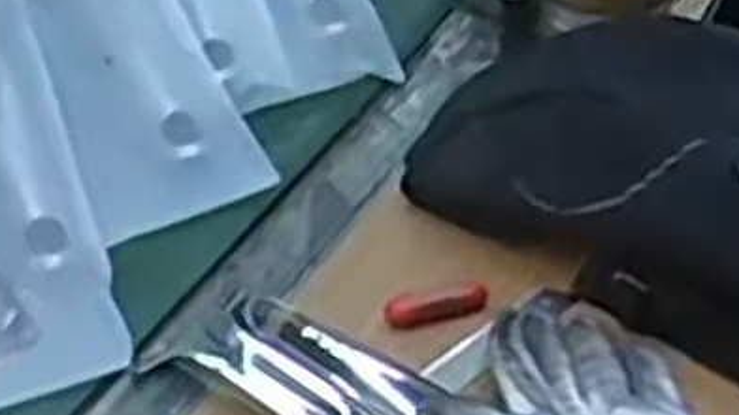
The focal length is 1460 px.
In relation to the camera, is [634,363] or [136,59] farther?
[136,59]

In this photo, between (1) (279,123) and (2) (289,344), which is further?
(1) (279,123)

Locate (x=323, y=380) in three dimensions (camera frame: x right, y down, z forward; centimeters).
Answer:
(-2.0, 7.4, 61.8)

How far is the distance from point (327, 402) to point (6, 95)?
258 millimetres

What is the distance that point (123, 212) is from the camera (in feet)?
2.271

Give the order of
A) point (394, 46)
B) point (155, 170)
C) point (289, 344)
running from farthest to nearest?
point (394, 46), point (155, 170), point (289, 344)

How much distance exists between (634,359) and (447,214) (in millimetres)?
129

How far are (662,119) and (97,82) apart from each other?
0.292 m

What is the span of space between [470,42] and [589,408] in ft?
0.865

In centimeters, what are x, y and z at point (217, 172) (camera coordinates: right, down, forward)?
(-7.5, -1.7, 71.8)

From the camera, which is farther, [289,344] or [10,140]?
[10,140]

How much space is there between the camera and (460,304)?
0.667m

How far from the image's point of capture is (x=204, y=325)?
0.657m

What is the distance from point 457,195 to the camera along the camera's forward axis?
71.2 centimetres

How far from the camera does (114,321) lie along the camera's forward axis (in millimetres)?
651

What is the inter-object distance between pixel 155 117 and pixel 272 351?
16.6 centimetres

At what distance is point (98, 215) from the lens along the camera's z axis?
2.260 ft

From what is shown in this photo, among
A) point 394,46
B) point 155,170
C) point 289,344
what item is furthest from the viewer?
point 394,46

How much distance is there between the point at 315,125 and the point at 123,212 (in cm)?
11.8

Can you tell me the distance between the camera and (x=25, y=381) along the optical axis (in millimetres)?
628

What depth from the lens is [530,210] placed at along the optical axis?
27.45 inches

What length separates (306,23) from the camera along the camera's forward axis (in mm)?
798

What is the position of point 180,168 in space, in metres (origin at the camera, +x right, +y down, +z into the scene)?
(-0.093, -0.019, 0.718)
